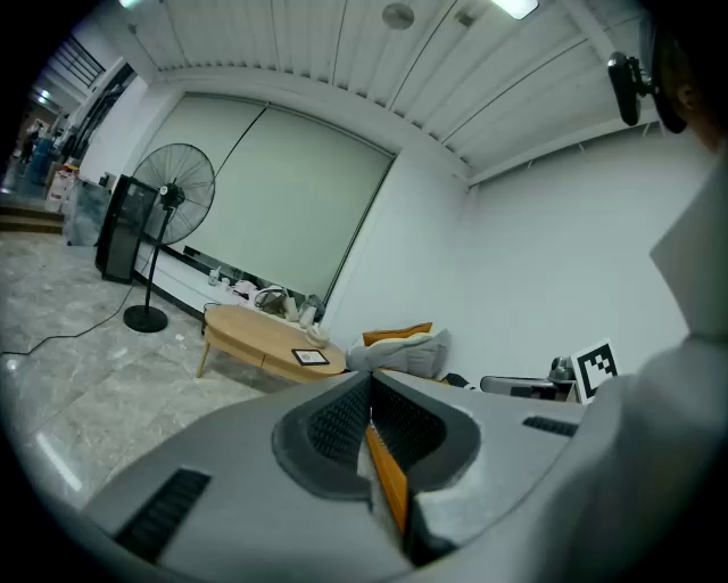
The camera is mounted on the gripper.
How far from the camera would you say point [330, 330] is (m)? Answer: 1.63 meters
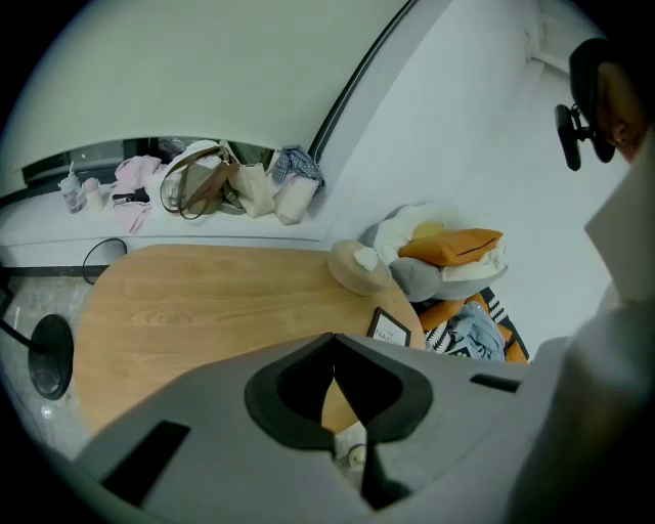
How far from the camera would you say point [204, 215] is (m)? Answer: 0.50 meters
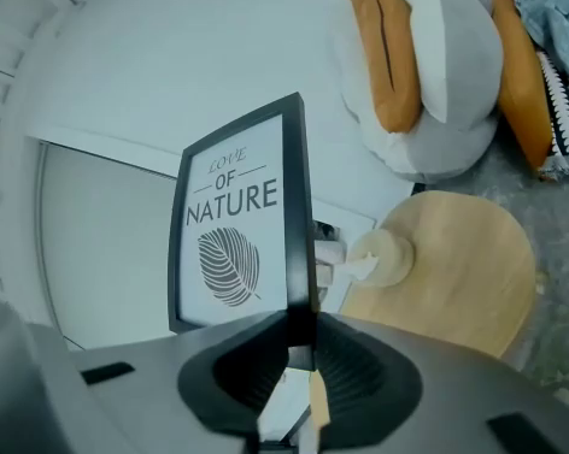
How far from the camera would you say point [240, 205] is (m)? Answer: 0.13 meters
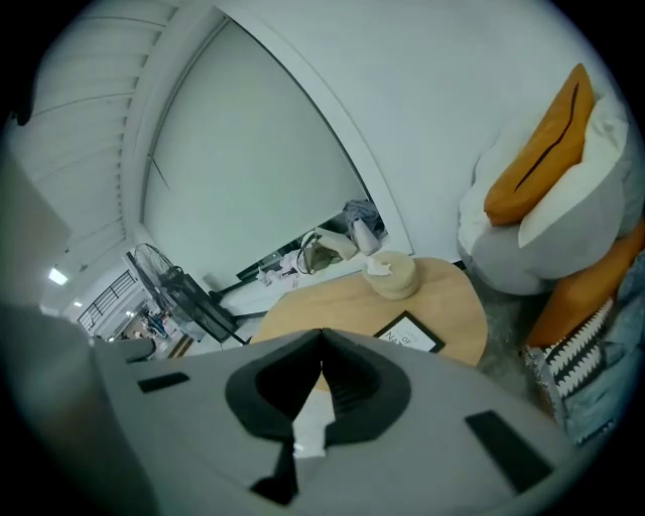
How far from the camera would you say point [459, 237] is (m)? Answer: 0.53 meters
